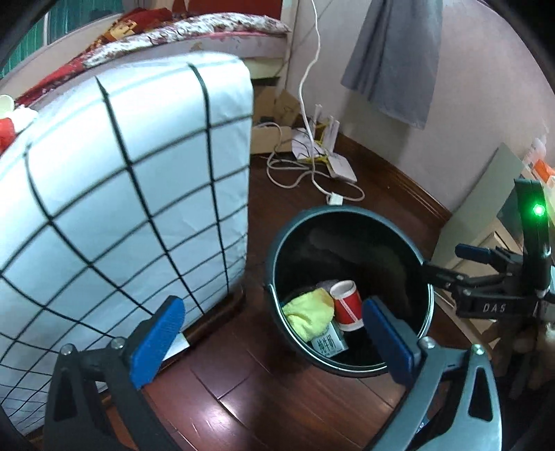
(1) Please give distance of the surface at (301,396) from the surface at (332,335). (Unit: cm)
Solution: 14.9cm.
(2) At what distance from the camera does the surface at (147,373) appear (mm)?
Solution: 63mm.
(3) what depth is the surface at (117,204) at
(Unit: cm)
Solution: 8.3cm.
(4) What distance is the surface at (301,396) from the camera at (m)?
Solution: 0.334m.
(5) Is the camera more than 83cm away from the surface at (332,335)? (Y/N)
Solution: N.
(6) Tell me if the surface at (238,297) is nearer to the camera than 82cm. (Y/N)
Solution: Y.
